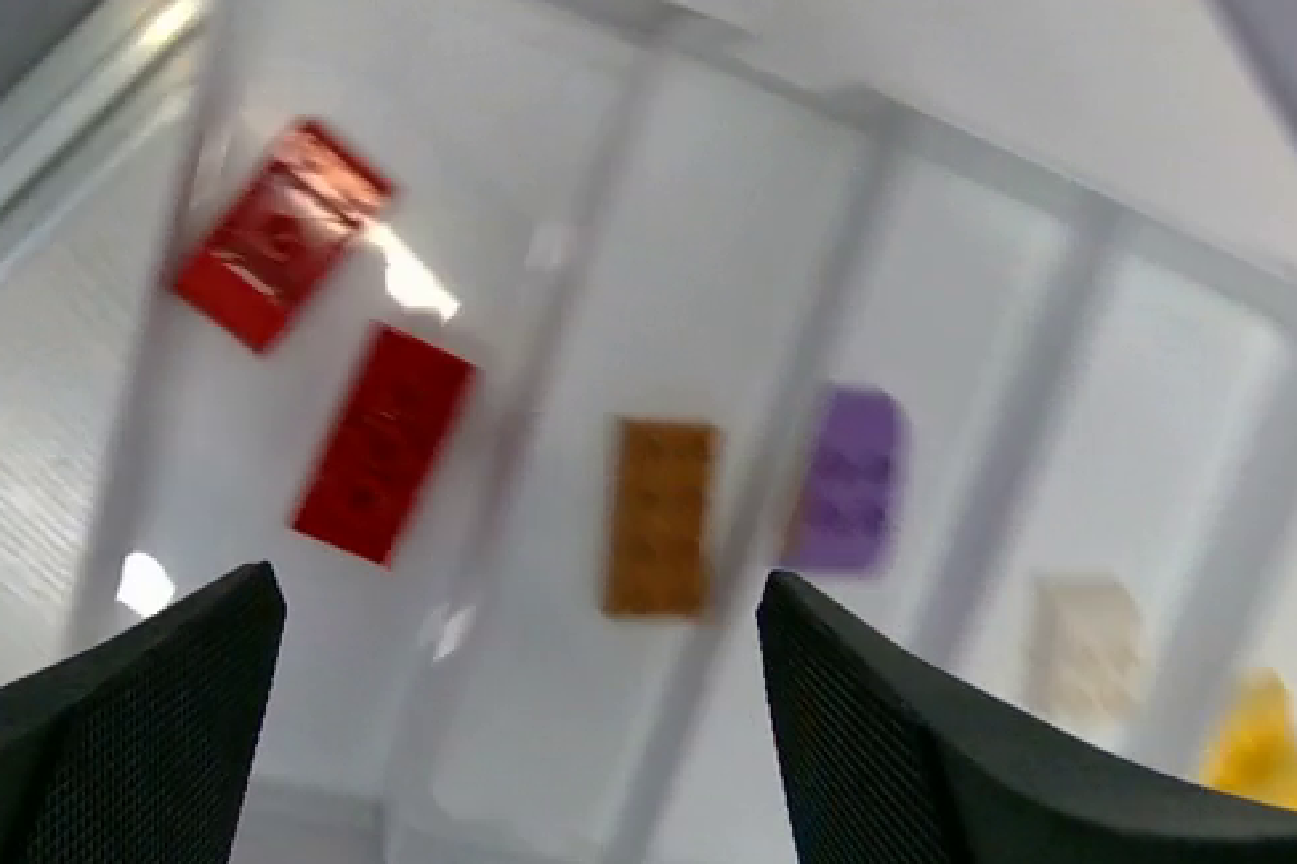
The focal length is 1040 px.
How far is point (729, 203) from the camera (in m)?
0.324
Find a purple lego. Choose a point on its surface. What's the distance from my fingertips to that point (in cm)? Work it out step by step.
Where the fingertips would meet: at (515, 585), depth ≈ 14.9 cm
Purple lego: at (846, 509), depth ≈ 33.3 cm
Forward = object depth - fingertip depth = 33.3 - 14.9 = 18.4 cm
Right of the fingertips ≈ 9.8 cm
Down from the fingertips ≈ -0.2 cm
Straight-line distance = √(forward² + right² + down²) = √(18.4² + 9.8² + (-0.2)²) = 20.8 cm
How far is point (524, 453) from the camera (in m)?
0.326
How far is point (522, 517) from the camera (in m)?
0.329
